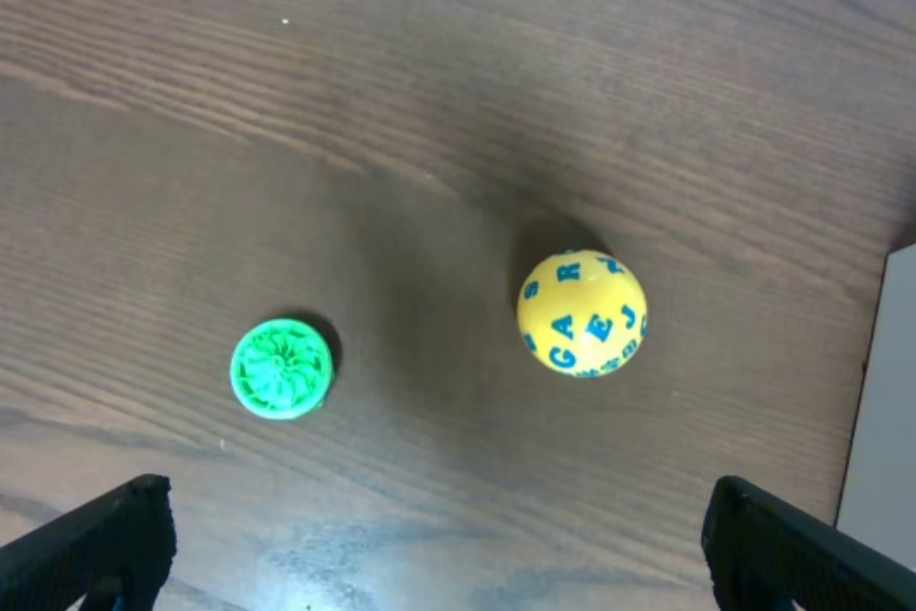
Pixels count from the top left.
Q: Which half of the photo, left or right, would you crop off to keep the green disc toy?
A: Right
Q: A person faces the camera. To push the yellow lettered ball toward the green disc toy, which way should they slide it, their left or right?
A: Right
